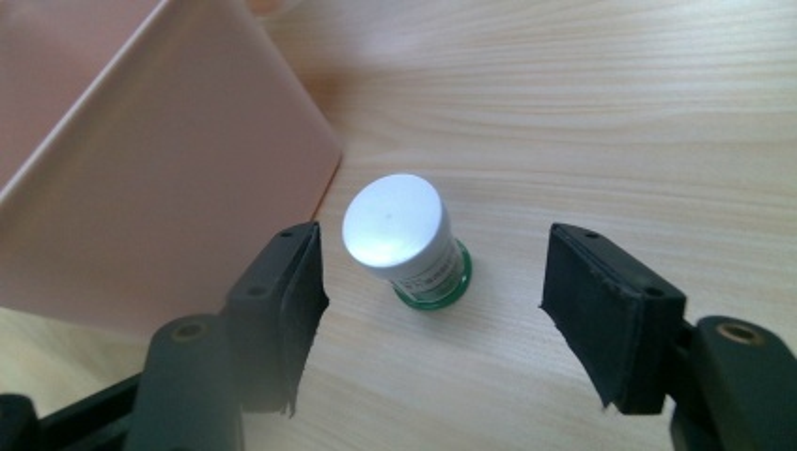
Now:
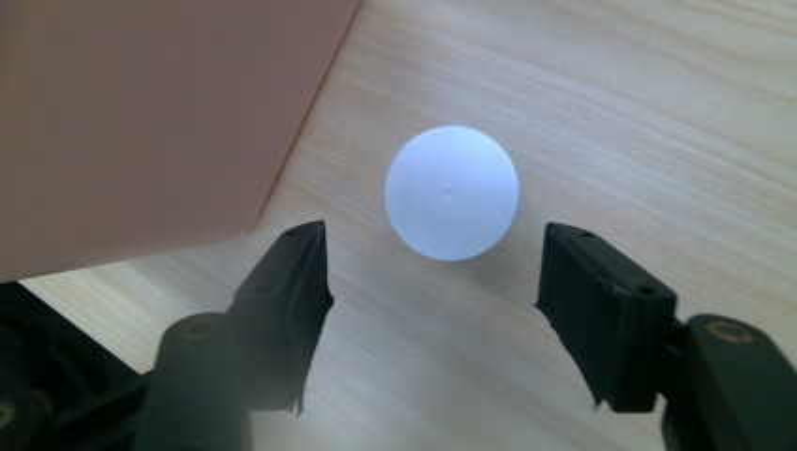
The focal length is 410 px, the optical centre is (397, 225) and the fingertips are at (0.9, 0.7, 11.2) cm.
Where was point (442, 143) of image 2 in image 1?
[384, 188]
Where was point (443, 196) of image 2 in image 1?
[386, 220]
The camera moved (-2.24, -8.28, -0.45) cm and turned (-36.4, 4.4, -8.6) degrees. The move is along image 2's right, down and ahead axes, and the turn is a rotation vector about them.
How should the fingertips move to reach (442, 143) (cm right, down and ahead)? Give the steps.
In image 1: (384, 188)
Lens distortion: small
Without the rotation = (384, 188) rotated by (36.4, -4.4, 8.6) degrees = (374, -144)
Parallax in y = -144 − 143 = -287 px
Pixels from centre = -144 − 225 = -369 px
Depth = (focal length × move down − pixels from centre × move ahead) / parallax = (410 × (-8.28) − (-369) × (-0.45)) / (-287) = (-3394.8 − 166.05) / (-287) = -3560.85 / (-287) = 12.4 cm
Right of the camera = (x − centre x) × depth / focal length = (442 − 397) × 12.4 / 410 = 1.4 cm
Down from the camera = (y − centre y) × depth / focal length = (143 − 225) × 12.4 / 410 = -2.5 cm
Offset = (right, down, depth) − fingertips = (1.4, -2.5, 12.4) − (0.9, 0.7, 11.2) = (0.5, -3.2, 1.2) cm
Would closing now pinch that exact spot? no
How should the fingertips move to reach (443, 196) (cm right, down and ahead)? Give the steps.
In image 1: (386, 220)
Lens distortion: small
Without the rotation = (386, 220) rotated by (36.4, -4.4, 8.6) degrees = (371, -90)
Parallax in y = -90 − 196 = -286 px
Pixels from centre = -90 − 225 = -315 px
Depth = (focal length × move down − pixels from centre × move ahead) / parallax = (410 × (-8.28) − (-315) × (-0.45)) / (-286) = (-3394.8 − 141.75) / (-286) = -3536.55 / (-286) = 12.4 cm
Right of the camera = (x − centre x) × depth / focal length = (443 − 397) × 12.4 / 410 = 1.4 cm
Down from the camera = (y − centre y) × depth / focal length = (196 − 225) × 12.4 / 410 = -0.9 cm
Offset = (right, down, depth) − fingertips = (1.4, -0.9, 12.4) − (0.9, 0.7, 11.2) = (0.5, -1.6, 1.2) cm
Would closing now pinch that exact spot? maybe
